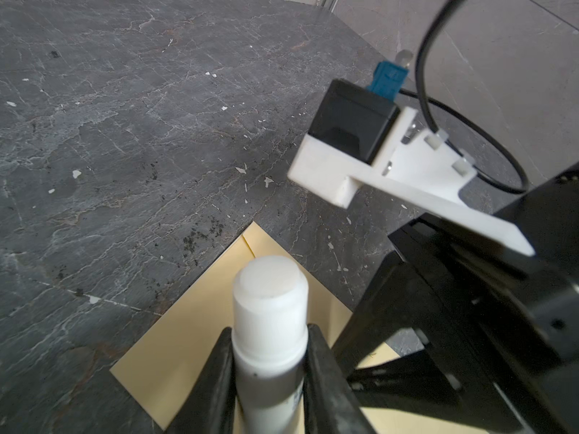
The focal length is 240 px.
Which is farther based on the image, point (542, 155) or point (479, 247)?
point (542, 155)

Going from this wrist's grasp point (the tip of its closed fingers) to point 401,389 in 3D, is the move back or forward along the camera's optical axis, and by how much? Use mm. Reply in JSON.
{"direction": "forward", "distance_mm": 28}

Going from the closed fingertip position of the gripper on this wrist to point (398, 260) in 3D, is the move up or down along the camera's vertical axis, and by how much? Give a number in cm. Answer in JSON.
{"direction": "up", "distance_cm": 2.6}

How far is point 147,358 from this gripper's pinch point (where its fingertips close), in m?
0.066

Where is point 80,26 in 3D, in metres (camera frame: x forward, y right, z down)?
(0.208, -0.199, -0.170)

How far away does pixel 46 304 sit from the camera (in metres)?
0.108

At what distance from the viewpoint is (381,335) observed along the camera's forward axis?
0.382 feet

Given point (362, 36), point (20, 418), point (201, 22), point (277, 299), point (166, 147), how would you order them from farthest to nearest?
point (362, 36)
point (201, 22)
point (166, 147)
point (20, 418)
point (277, 299)

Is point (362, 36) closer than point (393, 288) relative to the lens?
No

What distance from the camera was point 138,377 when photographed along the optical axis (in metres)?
0.110

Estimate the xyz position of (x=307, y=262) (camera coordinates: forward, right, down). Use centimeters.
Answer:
(18.4, 1.3, 3.1)

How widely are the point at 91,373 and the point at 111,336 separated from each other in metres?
0.015

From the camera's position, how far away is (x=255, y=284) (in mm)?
69

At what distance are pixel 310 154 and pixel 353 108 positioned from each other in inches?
0.96

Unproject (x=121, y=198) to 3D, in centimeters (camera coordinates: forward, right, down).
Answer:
(14.7, -10.9, -1.1)

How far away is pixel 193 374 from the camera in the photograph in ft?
0.394

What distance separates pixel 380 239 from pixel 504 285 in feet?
0.490

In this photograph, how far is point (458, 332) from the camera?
100mm

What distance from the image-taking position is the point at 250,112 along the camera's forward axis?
247 mm

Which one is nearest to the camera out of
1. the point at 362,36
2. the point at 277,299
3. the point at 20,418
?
the point at 277,299

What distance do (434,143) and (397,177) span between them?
0.020 m

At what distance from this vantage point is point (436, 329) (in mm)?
104

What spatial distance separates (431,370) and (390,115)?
4.53 inches

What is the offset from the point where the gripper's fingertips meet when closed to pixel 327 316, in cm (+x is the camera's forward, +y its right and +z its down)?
(7.1, 3.3, 1.5)

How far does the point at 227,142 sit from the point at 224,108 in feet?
0.152

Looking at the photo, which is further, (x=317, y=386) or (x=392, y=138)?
(x=392, y=138)

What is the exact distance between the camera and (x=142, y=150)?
0.561ft
